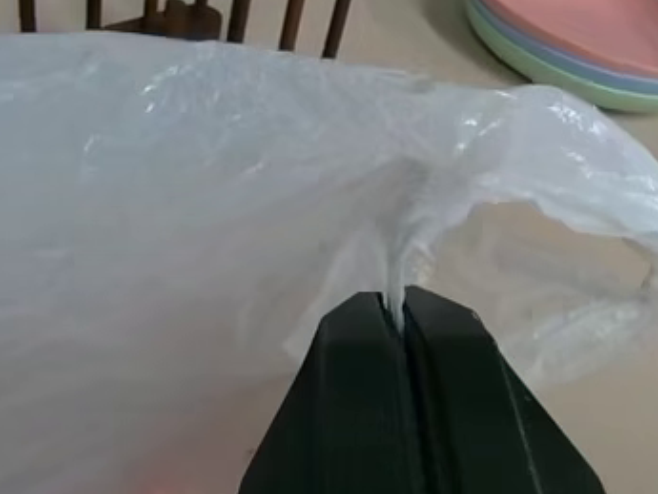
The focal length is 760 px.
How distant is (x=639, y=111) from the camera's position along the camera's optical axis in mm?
499

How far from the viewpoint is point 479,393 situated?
69mm

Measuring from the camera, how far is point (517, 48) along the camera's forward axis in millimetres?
490

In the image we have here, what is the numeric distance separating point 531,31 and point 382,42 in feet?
0.312

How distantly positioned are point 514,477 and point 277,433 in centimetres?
2.1

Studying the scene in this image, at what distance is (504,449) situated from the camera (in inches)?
2.50

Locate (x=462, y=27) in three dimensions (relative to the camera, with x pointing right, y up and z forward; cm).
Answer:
(9.6, 15.9, 54.8)

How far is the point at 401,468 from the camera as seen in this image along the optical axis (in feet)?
0.202

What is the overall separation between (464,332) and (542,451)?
0.055 ft

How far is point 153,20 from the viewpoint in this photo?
0.409 m

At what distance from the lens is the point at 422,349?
0.251ft

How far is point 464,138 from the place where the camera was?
0.127 meters

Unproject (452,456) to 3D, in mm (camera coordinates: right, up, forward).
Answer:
(10, -18, 63)

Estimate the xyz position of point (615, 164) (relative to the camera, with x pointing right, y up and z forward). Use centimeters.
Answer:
(4.9, 1.4, 13.0)

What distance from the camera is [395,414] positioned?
0.067 metres
